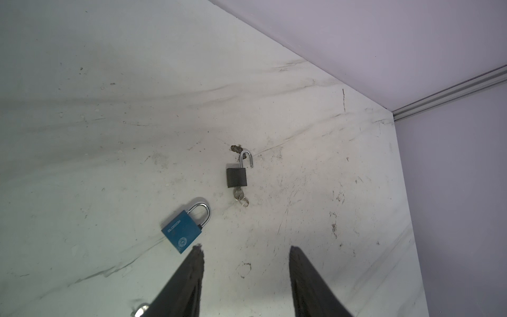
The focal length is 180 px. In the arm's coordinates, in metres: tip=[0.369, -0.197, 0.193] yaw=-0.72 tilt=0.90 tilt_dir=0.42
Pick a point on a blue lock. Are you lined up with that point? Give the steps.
Blue lock: pixel (182, 231)
Going straight down, the gripper lands at: (187, 237)
Offset right in the image ≈ -0.007 m
Offset up in the image ≈ 0.007 m
Image right, in the arm's axes = (cos(yaw), sin(yaw)) = (cos(-0.72), sin(-0.72)) = (0.752, -0.659)
Image up, in the arm's axes = (-sin(yaw), cos(yaw)) = (0.659, 0.752)
Move = offset right × image right + offset up × image up = -0.007 × (0.752, -0.659) + 0.007 × (0.659, 0.752) = (-0.001, 0.010) m
New position = tip + move = (0.369, -0.197) + (-0.001, 0.010) = (0.368, -0.187) m
Distance to move = √((-0.001)² + 0.010²) = 0.010 m
Lined up (within 0.02 m)? 0.010 < 0.02, so yes
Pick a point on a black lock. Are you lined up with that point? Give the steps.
Black lock: pixel (236, 177)
Going straight down, the gripper lands at: (187, 237)
Offset right in the image ≈ 0.068 m
Offset up in the image ≈ 0.079 m
Image right, in the arm's axes = (cos(yaw), sin(yaw)) = (cos(-0.72), sin(-0.72)) = (0.752, -0.659)
Image up, in the arm's axes = (-sin(yaw), cos(yaw)) = (0.659, 0.752)
Move = offset right × image right + offset up × image up = 0.068 × (0.752, -0.659) + 0.079 × (0.659, 0.752) = (0.103, 0.015) m
New position = tip + move = (0.369, -0.197) + (0.103, 0.015) = (0.472, -0.182) m
Distance to move = √(0.103² + 0.015²) = 0.104 m
Lined up (within 0.02 m)? 0.104 ≥ 0.02, so no
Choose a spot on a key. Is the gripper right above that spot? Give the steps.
Key: pixel (238, 196)
Going straight down, the gripper lands at: (187, 237)
Offset right in the image ≈ 0.073 m
Offset up in the image ≈ 0.053 m
Image right, in the arm's axes = (cos(yaw), sin(yaw)) = (cos(-0.72), sin(-0.72)) = (0.752, -0.659)
Image up, in the arm's axes = (-sin(yaw), cos(yaw)) = (0.659, 0.752)
Move = offset right × image right + offset up × image up = 0.073 × (0.752, -0.659) + 0.053 × (0.659, 0.752) = (0.090, -0.008) m
New position = tip + move = (0.369, -0.197) + (0.090, -0.008) = (0.459, -0.205) m
Distance to move = √(0.090² + (-0.008)²) = 0.090 m
Lined up (within 0.02 m)? 0.090 ≥ 0.02, so no
